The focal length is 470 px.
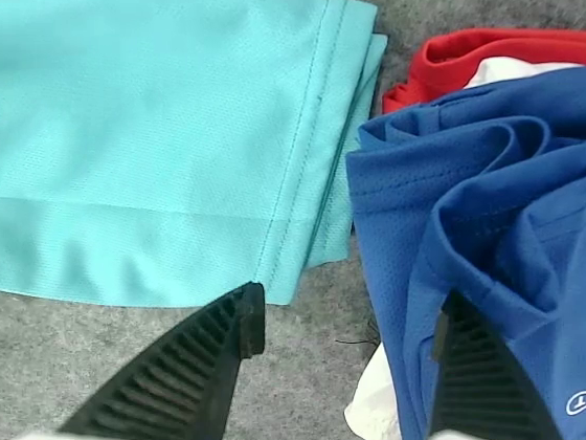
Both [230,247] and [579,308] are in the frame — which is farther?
[230,247]

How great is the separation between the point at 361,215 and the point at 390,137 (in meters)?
0.03

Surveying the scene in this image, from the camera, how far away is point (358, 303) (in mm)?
232

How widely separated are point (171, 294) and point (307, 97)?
0.12 meters

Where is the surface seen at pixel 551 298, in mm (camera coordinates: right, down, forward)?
(58, 18, 106)

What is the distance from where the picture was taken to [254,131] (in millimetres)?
202

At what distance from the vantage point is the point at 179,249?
0.729 ft

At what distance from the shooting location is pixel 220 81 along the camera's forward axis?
195mm

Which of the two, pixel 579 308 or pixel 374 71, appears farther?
pixel 374 71

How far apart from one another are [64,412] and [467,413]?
24.4cm

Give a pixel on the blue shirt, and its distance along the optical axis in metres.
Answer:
(497, 179), 0.115 metres

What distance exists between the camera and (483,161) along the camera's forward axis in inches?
4.98

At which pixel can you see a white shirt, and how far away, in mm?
(382, 415), 194 mm

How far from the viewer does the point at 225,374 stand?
0.10m

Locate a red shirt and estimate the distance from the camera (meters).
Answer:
(497, 50), 0.150 meters

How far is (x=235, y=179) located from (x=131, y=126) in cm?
4.9

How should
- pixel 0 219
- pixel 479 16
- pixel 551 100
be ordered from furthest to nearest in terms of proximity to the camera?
pixel 0 219, pixel 479 16, pixel 551 100

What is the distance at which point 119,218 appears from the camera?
0.712 feet

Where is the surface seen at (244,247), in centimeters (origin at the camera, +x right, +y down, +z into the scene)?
(-2.3, 1.3, 22.2)

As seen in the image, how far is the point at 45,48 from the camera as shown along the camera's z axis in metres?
0.19
